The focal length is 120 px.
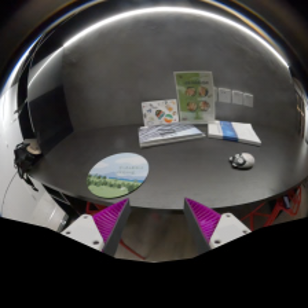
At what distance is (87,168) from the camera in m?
0.42

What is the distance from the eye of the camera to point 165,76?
60.8 centimetres

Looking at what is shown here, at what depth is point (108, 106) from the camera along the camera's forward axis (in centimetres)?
76.0

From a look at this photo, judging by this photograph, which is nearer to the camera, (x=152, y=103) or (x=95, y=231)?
(x=95, y=231)

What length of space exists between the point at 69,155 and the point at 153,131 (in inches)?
19.14

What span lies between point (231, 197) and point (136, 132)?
568 mm

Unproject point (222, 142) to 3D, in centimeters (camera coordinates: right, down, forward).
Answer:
(30.8, -5.1, 48.4)

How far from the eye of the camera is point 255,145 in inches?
16.98

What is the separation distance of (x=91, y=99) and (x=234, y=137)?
3.105 ft

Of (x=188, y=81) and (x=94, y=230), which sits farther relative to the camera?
(x=188, y=81)

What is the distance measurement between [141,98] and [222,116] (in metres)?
0.54

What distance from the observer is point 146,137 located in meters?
0.56

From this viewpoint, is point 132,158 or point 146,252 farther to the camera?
point 146,252

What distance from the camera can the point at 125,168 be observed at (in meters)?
0.40

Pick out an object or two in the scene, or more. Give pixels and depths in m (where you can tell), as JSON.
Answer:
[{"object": "dark chair", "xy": [51, 116]}, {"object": "small grey mouse", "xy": [242, 160], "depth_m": 0.318}, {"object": "blue-edged booklet", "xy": [235, 132], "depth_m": 0.505}, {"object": "round green-and-white mouse mat", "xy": [119, 173], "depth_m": 0.374}, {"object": "upright green card", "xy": [193, 94], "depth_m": 0.576}, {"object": "dark grey table", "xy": [179, 176], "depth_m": 0.342}]

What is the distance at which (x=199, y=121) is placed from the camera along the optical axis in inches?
25.54

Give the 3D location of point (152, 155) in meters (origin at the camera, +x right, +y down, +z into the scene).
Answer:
(-0.009, 0.009, 0.453)

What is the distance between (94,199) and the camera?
29.7cm
